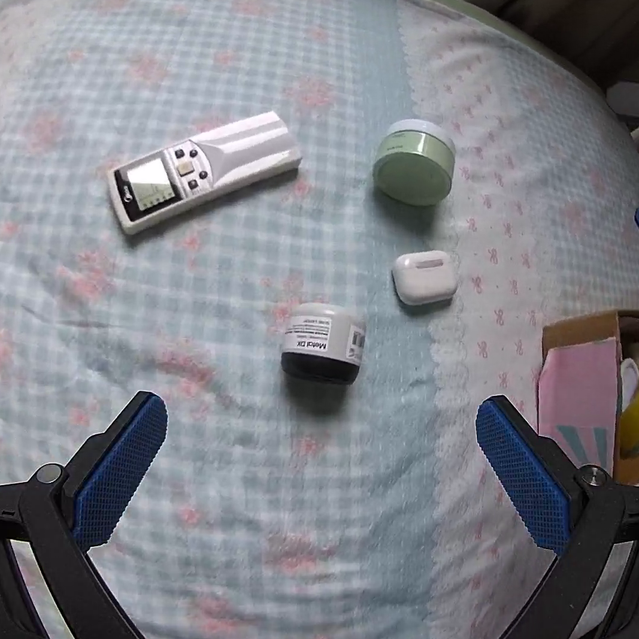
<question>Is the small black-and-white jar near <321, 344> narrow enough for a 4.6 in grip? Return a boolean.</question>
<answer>True</answer>
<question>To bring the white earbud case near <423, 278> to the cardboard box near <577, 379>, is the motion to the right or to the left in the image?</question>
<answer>Right.</answer>
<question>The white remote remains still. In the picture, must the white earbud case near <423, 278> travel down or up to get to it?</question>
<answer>Up.</answer>
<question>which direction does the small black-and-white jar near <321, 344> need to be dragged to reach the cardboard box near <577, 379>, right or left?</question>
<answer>Right.</answer>
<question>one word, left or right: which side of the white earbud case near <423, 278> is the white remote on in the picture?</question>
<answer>Left.</answer>
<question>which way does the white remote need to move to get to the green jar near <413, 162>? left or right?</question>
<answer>Right.</answer>
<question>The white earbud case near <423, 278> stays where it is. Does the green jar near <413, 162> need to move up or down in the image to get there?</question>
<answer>Down.</answer>
